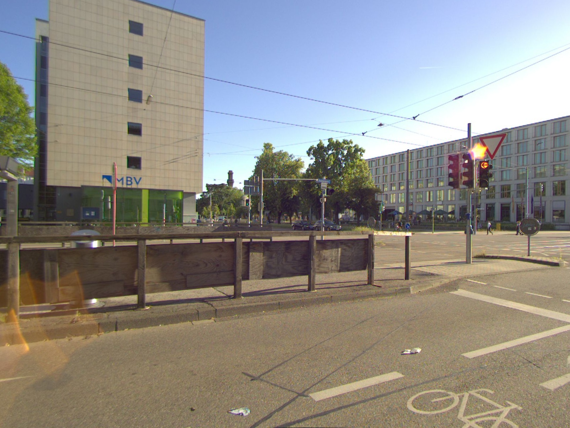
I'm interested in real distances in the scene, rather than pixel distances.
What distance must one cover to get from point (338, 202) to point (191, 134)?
99.3ft

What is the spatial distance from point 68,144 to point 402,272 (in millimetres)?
35762

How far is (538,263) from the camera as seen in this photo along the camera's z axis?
1047 centimetres

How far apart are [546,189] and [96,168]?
83772 mm

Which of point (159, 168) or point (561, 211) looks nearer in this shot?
point (159, 168)

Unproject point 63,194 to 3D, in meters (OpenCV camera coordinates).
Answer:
(-20.75, -1.73, 34.61)

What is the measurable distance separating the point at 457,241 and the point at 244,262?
60.7ft

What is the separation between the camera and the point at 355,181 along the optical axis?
5831 cm

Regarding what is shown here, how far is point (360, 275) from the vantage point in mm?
8058

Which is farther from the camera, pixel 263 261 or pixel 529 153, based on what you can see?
pixel 529 153

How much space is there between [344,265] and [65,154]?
3555cm

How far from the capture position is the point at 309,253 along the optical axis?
641 centimetres

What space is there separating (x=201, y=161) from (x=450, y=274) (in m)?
34.8

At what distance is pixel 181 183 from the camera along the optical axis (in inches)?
1535

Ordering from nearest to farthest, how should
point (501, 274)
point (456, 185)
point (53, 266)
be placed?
1. point (53, 266)
2. point (501, 274)
3. point (456, 185)

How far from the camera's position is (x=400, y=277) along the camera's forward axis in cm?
772

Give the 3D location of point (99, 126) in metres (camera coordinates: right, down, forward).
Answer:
(-17.96, -8.23, 35.63)

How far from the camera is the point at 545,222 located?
6530 centimetres

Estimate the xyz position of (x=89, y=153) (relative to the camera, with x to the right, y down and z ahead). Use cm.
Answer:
(-1872, -558, 3528)

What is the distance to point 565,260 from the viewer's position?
11.4m

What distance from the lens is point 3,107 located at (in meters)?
27.2

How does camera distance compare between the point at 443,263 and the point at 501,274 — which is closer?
the point at 501,274

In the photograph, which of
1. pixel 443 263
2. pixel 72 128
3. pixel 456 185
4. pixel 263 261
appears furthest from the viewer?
pixel 72 128
